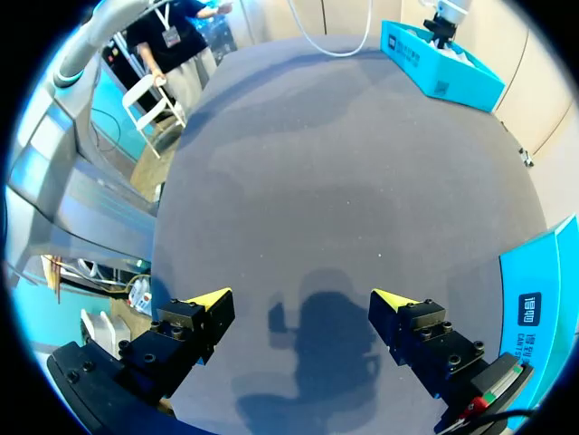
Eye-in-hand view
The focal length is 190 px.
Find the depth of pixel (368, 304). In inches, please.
8.6 in.

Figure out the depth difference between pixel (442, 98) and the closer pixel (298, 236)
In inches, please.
2.3 in.

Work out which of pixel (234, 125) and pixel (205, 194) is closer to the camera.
Pixel (205, 194).

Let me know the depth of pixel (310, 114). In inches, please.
13.2 in.

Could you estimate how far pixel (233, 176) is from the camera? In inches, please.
12.2 in.

